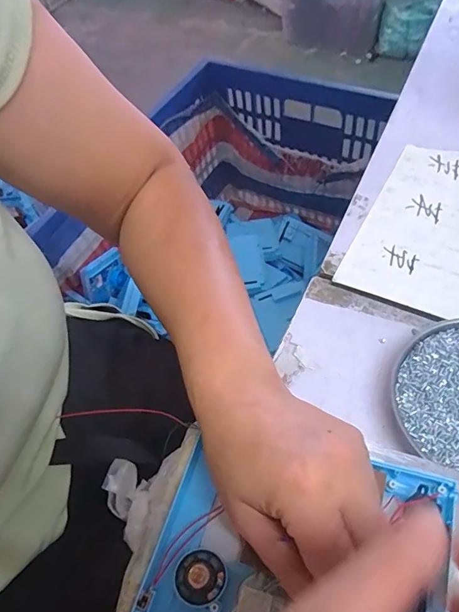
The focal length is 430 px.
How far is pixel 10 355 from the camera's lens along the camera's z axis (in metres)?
0.242

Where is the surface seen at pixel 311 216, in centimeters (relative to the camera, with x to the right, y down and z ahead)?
(26.6, -26.8, 139.7)

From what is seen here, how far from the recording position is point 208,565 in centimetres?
22.9

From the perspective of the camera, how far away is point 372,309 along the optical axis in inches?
14.77

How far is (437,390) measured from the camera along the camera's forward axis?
303mm

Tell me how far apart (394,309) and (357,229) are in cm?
9.9

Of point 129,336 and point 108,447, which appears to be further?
point 129,336

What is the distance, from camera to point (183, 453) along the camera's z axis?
277 millimetres

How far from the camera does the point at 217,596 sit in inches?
8.60

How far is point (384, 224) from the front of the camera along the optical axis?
16.76 inches

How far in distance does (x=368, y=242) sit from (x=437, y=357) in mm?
142

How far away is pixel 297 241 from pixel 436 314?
801 millimetres

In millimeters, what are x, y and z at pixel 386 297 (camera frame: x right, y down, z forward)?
(138, -5, 369)

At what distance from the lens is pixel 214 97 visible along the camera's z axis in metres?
1.248

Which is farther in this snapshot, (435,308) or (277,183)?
(277,183)

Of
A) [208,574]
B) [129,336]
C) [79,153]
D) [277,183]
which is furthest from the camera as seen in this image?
[277,183]

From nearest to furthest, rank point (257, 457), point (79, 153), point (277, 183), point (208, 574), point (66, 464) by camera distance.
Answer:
point (257, 457), point (208, 574), point (79, 153), point (66, 464), point (277, 183)

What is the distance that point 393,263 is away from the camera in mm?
395

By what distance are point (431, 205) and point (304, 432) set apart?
32.5cm

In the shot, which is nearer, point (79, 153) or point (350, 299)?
point (79, 153)

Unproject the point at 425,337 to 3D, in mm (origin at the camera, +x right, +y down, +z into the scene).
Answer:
(155, 26, 325)

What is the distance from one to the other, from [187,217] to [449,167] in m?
0.314

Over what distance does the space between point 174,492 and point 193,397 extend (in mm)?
68
